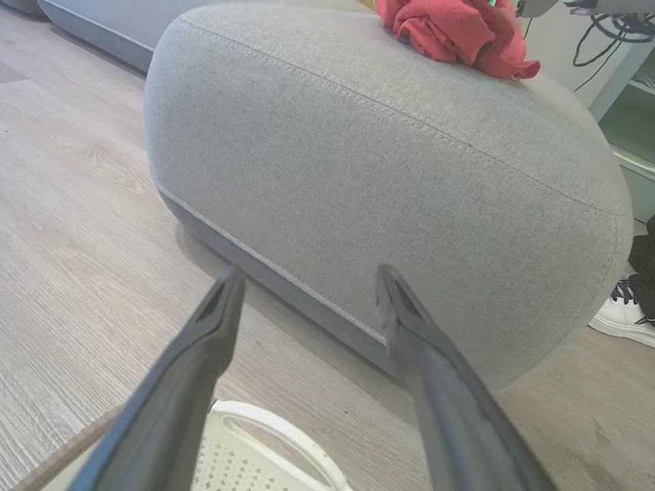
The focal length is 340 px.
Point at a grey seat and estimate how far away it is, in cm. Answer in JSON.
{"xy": [397, 170], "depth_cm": 28.3}
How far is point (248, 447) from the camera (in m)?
0.25
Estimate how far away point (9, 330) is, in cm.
38.8
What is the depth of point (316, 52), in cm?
31.8
